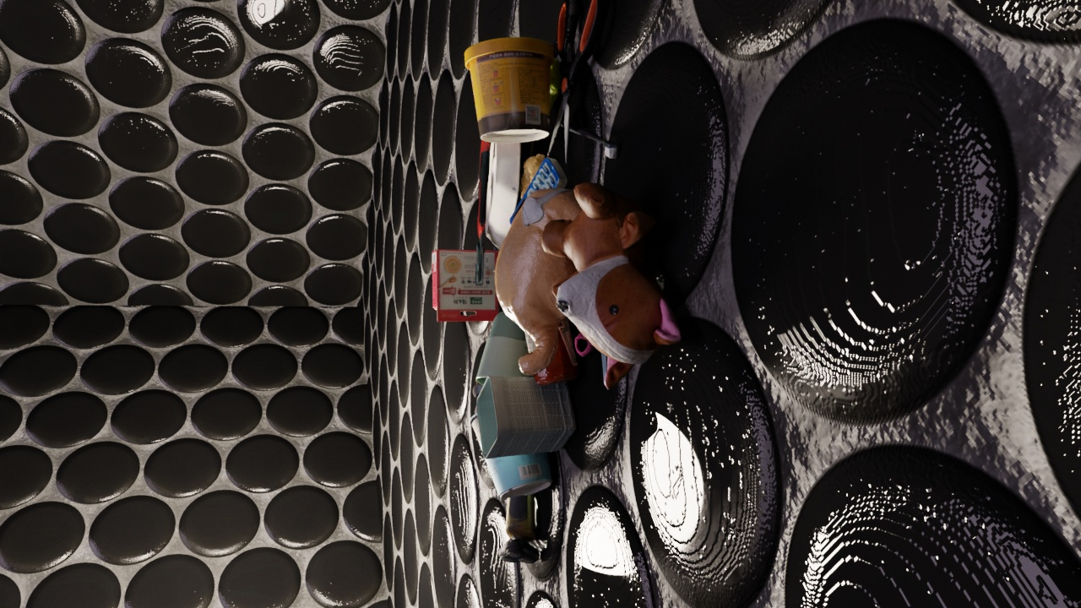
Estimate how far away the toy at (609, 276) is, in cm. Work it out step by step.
Edge pixels: (577, 185), (625, 374)
True size ≈ 19.8 cm
Size in the image = √((625 − 577)² + (374 − 185)²) = 195 px
Focal length ≈ 770 px
Depth = focal length × true size ÷ size in the image = 770 × 19.8 ÷ 195 = 78.2 cm
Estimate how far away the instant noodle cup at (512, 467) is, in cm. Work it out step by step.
Edge pixels: (475, 417), (500, 500)
True size ≈ 12.5 cm
Size in the image = √((500 − 475)² + (500 − 417)²) = 87 px
Depth = focal length × true size ÷ size in the image = 770 × 12.5 ÷ 87 = 110.6 cm
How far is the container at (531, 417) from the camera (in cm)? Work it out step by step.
Edge pixels: (477, 417), (573, 417)
True size ≈ 12.9 cm
Size in the image = 573 − 477 = 96 px
Depth = focal length × true size ÷ size in the image = 770 × 12.9 ÷ 96 = 103.5 cm
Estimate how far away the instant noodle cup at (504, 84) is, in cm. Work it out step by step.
Edge pixels: (509, 36), (509, 143)
True size ≈ 14.1 cm
Size in the image = 143 − 36 = 107 px
Depth = focal length × true size ÷ size in the image = 770 × 14.1 ÷ 107 = 101.5 cm
